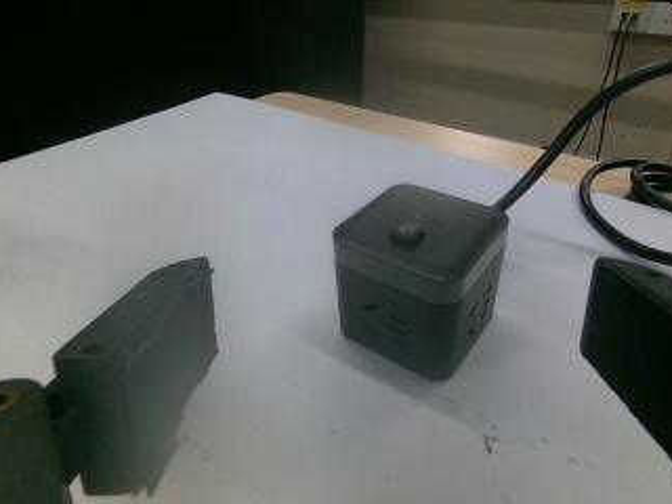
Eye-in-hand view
Estimate the distance from the camera to the cube at (421,278). Reply in plain English.
The depth of the cube at (421,278) is 16.7 centimetres.
How much further from the lens than point (326,418) is point (637,64)? Reply in plain English.
With point (326,418) set to zero depth, point (637,64) sits at 96.0 centimetres.
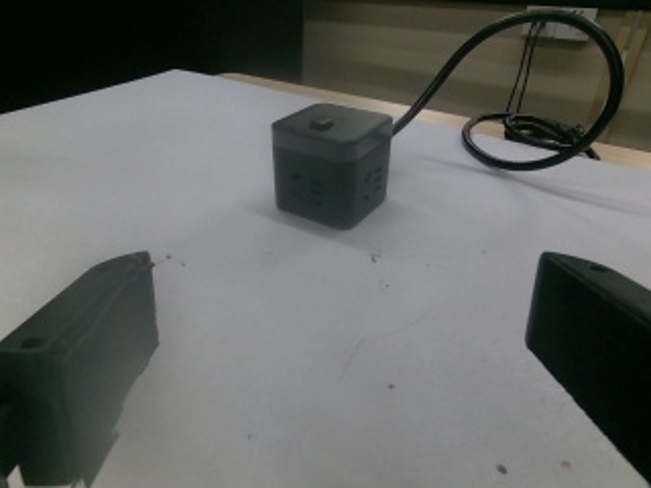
Estimate the distance from the camera to point (112,110). Reply in plain English.
The depth of point (112,110) is 47.6 centimetres.
How much further from the lens than point (527,291) is point (312,220)? Reply in plain English.
With point (527,291) set to zero depth, point (312,220) sits at 5.5 centimetres.
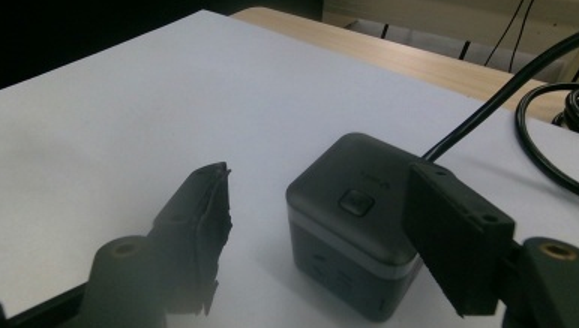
Estimate the distance from the camera to the black cube at (356,217). Reply in plain English.
The depth of the black cube at (356,217) is 13.1 centimetres.
How much further from the lens than point (344,316) is point (201,68)? Reply in plain English.
With point (344,316) set to zero depth, point (201,68) sits at 19.8 centimetres.
